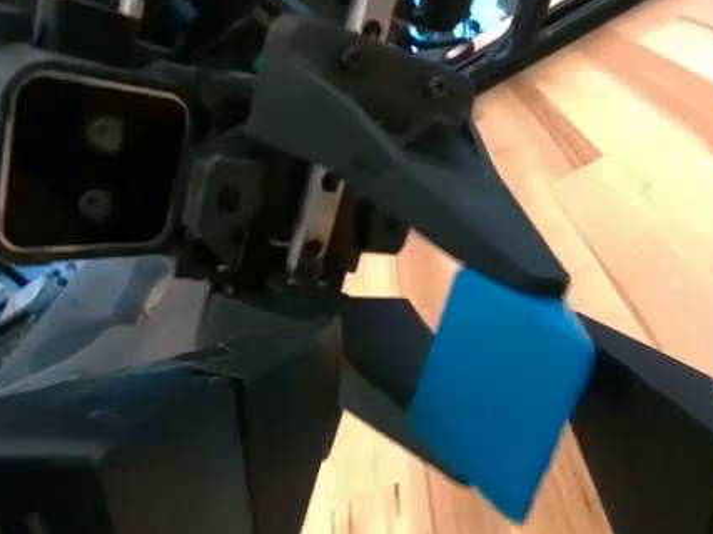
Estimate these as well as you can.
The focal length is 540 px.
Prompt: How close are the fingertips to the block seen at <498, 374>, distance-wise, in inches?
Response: About 0.6 inches straight-line.

